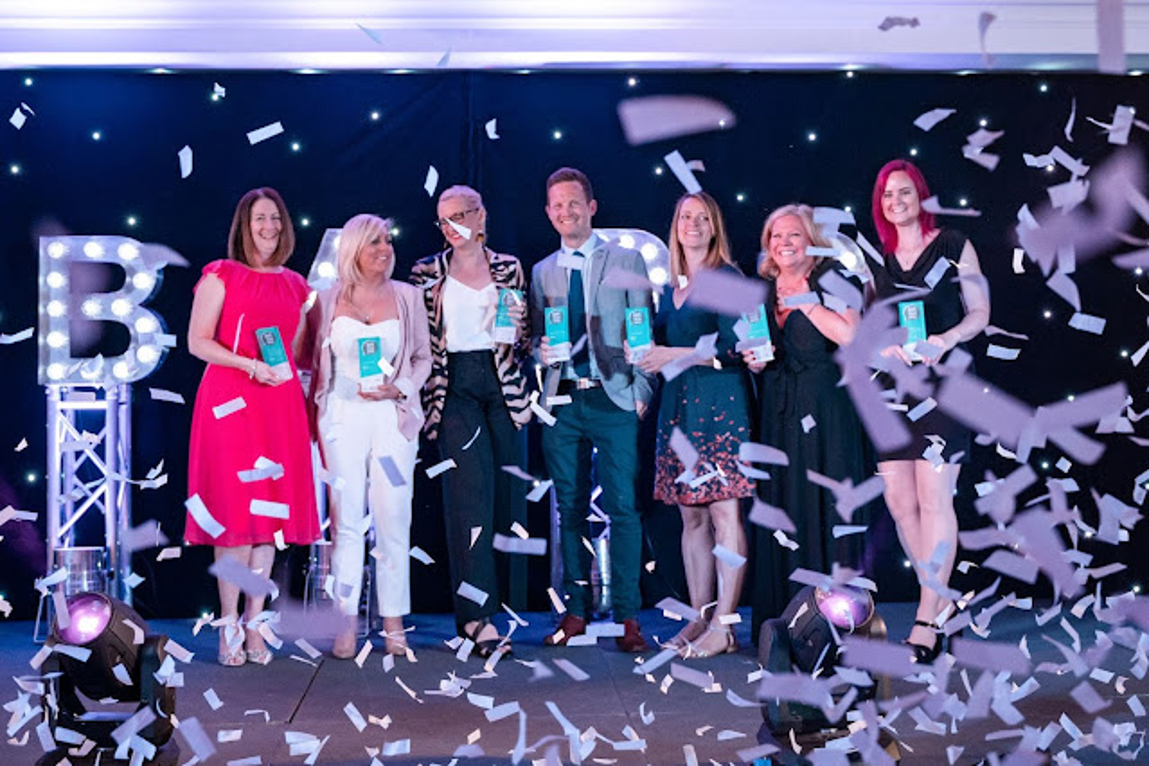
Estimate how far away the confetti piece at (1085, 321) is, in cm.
597.3
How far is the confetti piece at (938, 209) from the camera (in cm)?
593.4
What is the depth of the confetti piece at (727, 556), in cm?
459.8
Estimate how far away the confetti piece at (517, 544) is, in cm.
559.0
